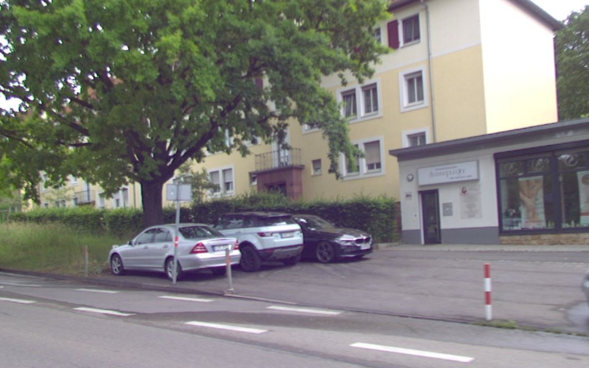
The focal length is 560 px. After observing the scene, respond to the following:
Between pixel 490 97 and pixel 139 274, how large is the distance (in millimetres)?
16885

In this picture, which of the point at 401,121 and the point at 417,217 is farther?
the point at 401,121

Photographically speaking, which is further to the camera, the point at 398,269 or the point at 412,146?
the point at 412,146

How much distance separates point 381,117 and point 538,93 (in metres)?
8.35

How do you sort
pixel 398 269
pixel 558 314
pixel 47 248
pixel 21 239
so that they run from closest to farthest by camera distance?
pixel 558 314
pixel 398 269
pixel 47 248
pixel 21 239

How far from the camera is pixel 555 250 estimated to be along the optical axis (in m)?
17.8

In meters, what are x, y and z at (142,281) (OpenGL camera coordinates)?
(-4.08, -2.56, -14.67)

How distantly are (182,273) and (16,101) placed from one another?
11.3 m

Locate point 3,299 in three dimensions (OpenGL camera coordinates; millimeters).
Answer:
(-6664, -2583, -12428)

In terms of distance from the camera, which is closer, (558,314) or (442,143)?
(558,314)

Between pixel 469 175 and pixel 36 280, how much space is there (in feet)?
51.0

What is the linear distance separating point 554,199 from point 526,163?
60.4 inches

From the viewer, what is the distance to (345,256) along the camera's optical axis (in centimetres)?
1626

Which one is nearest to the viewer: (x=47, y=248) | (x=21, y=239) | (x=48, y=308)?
(x=48, y=308)

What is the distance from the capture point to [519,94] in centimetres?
2676

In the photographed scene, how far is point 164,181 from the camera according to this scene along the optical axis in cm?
2209

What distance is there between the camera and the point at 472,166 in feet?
68.4

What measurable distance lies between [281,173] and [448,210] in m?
11.5

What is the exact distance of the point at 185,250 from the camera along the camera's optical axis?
13623 millimetres

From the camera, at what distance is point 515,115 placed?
2611 centimetres

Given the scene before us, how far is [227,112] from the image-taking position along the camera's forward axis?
19.4 m

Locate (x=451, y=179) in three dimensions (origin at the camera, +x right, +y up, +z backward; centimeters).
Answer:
(598, 14, -2141)

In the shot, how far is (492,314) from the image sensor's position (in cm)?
885
